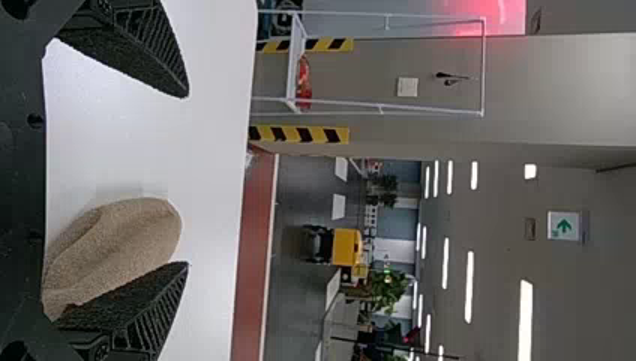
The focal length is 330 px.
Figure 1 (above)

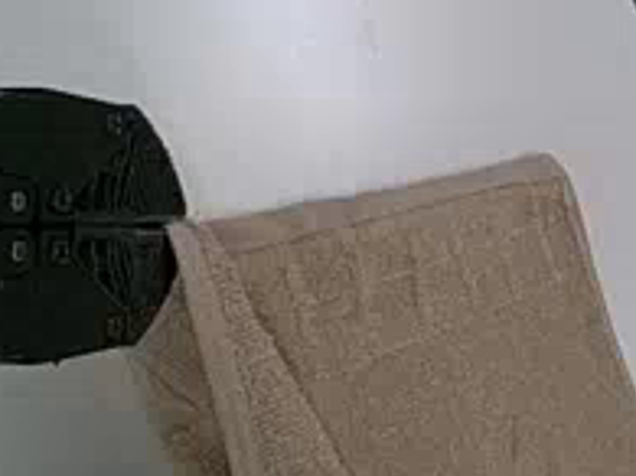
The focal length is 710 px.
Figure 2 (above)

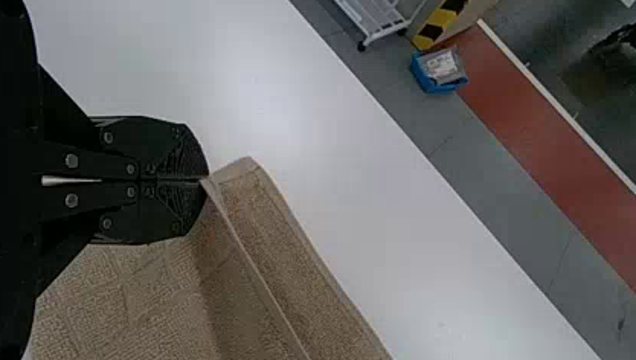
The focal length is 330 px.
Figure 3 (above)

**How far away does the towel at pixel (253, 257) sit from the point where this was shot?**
0.25 m

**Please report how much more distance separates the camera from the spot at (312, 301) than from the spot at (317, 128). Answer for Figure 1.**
3.04 m

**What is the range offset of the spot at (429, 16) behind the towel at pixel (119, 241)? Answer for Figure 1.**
1.63 m

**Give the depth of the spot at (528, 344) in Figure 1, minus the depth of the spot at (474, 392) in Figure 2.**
3.14 m

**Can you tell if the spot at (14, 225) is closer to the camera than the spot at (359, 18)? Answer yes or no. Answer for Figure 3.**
yes

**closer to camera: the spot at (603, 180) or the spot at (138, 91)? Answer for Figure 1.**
the spot at (138, 91)

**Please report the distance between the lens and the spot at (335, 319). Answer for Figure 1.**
7.37 m

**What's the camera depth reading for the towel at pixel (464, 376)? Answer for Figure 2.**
0.31 m

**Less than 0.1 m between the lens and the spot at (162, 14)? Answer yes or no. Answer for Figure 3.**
no

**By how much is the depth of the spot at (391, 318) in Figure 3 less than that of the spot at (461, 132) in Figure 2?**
0.08 m

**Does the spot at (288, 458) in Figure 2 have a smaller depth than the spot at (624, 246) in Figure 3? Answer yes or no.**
yes

